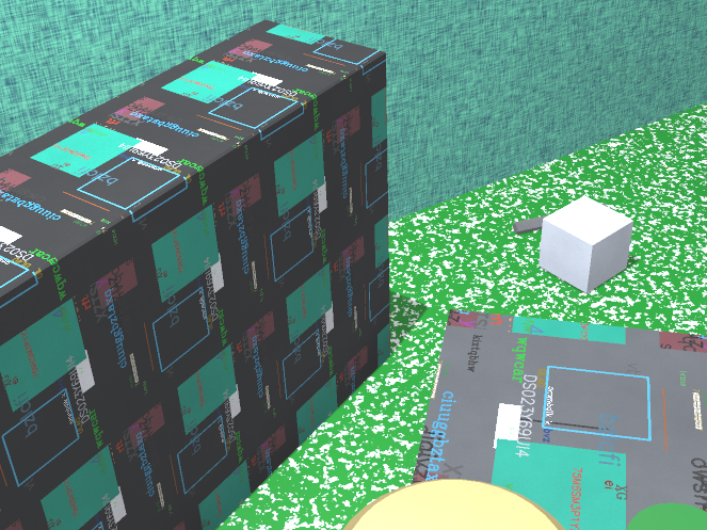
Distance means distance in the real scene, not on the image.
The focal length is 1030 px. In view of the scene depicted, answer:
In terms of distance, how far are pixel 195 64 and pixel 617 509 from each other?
240mm

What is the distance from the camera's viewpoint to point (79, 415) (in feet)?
1.08

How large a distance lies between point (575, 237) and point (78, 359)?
290 millimetres

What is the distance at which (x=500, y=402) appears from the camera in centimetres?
44.9

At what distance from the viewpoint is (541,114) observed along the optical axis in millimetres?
1107

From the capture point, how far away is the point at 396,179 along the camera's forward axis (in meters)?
1.04

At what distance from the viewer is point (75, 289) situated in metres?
0.31

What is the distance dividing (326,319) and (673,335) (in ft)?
0.55

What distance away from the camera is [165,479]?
0.38m

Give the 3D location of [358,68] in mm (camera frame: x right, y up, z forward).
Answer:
(2, 76, 398)

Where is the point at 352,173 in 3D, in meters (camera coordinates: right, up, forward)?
(0.000, 0.037, 0.418)

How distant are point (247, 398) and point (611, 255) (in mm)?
227

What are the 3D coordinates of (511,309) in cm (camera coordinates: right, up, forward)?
(8.2, -2.3, 53.0)

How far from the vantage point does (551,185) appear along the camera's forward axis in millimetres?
628

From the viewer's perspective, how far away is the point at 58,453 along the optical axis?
12.86 inches

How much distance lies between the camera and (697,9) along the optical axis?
1.16 metres

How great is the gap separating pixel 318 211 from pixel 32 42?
0.45 m
